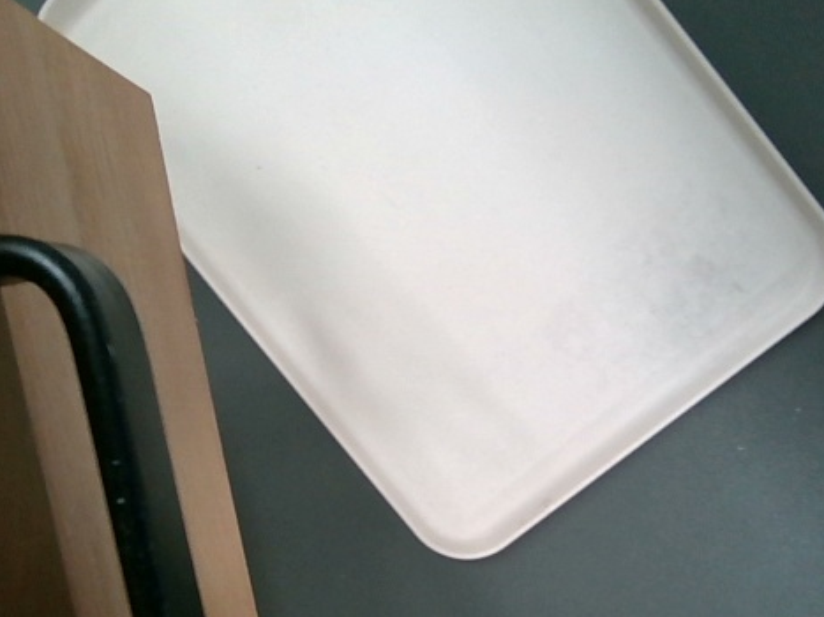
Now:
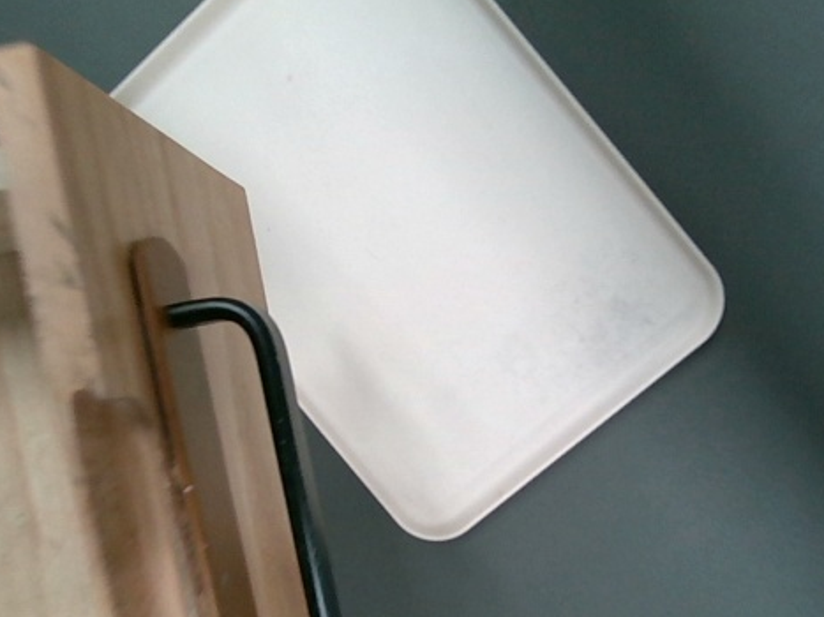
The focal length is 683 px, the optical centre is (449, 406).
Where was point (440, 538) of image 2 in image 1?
[470, 556]
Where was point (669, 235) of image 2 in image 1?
[771, 175]
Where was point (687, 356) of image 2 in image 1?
[788, 333]
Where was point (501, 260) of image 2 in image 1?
[553, 207]
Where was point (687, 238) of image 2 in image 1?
[796, 179]
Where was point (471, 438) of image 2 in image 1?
[511, 433]
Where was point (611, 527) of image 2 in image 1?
[684, 545]
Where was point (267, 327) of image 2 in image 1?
moved
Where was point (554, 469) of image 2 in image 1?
[615, 473]
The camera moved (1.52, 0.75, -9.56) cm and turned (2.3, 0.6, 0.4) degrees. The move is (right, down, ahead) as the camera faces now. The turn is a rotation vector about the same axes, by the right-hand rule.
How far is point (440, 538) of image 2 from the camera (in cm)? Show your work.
In image 1: (470, 556)
Lens distortion: small
Corrected for the turn = (470, 556) rotated by (-2.3, -0.6, -0.4) degrees = (464, 585)
Shift in y = 585 - 538 = 47 px
Pixels from centre = 585 - 406 = 179 px
Depth = (focal length · move down - pixels from centre · move ahead) / shift = (683 · 0.75 - 179 · (-9.56)) / 47 = (512.25 - (-1711.24)) / 47 = 2223.49 / 47 = 47.3 cm
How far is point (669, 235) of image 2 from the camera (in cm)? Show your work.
In image 1: (771, 175)
Lens distortion: small
Corrected for the turn = (771, 175) rotated by (-2.3, -0.6, -0.4) degrees = (757, 204)
Shift in x = 757 - 669 = 88 px
Pixels from centre = 757 - 449 = 308 px
Depth = (focal length · move right - pixels from centre · move ahead) / shift = (683 · 1.52 - 308 · (-9.56)) / 88 = (1038.16 - (-2944.48)) / 88 = 3982.64 / 88 = 45.3 cm
